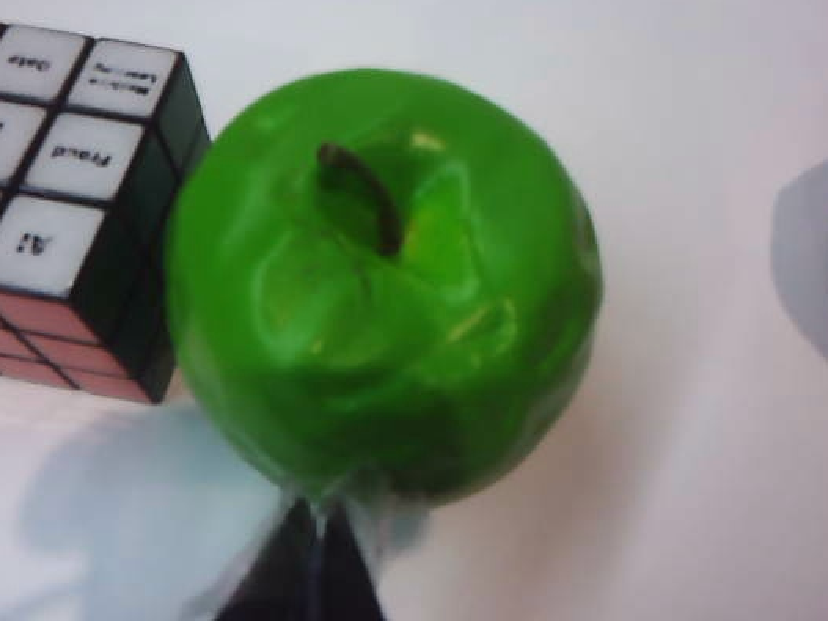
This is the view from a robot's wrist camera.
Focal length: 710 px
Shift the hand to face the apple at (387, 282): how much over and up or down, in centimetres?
right: 0.9, up: 2.3
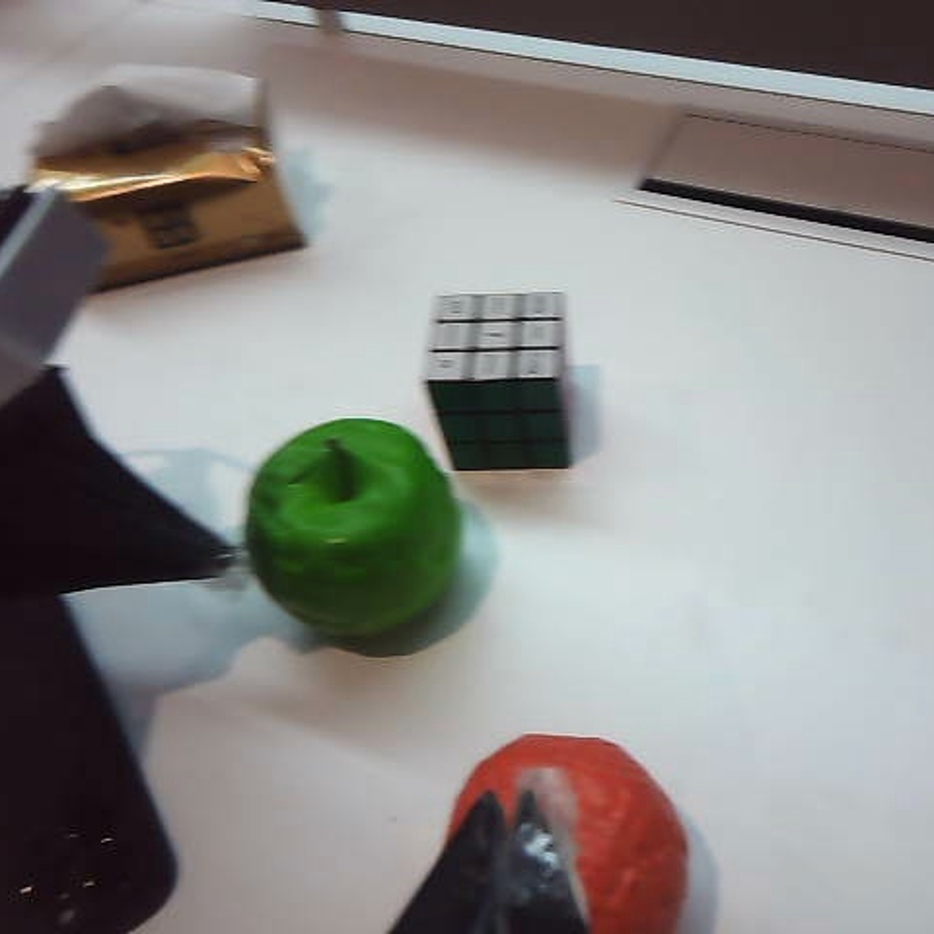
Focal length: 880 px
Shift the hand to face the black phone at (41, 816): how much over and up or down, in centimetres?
left: 18.6, down: 18.3
